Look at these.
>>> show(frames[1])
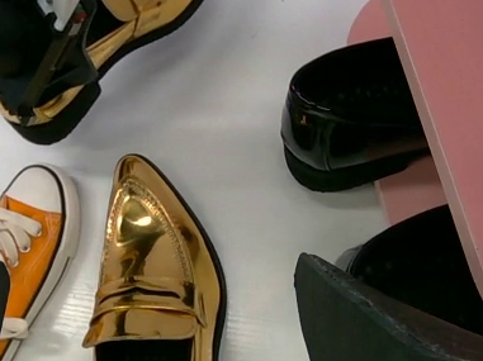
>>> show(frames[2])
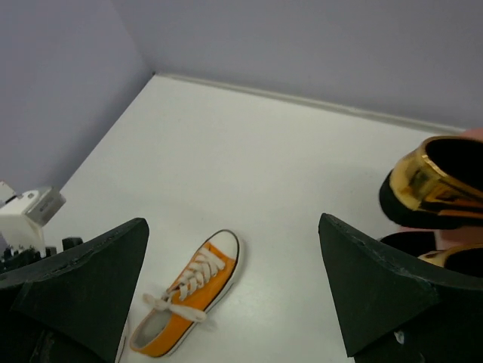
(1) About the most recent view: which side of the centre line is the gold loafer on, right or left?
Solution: right
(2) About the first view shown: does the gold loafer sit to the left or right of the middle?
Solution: left
